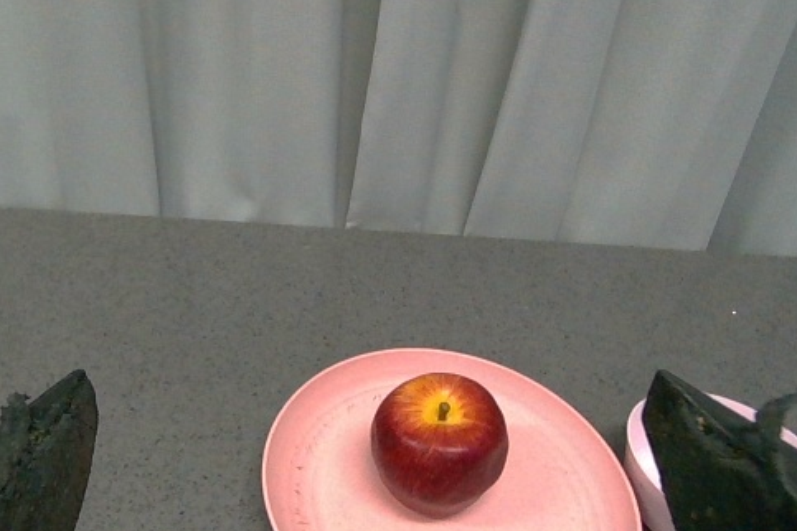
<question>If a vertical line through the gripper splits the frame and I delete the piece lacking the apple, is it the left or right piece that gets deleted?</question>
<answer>left</answer>
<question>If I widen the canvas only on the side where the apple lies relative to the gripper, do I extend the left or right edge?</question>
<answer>right</answer>
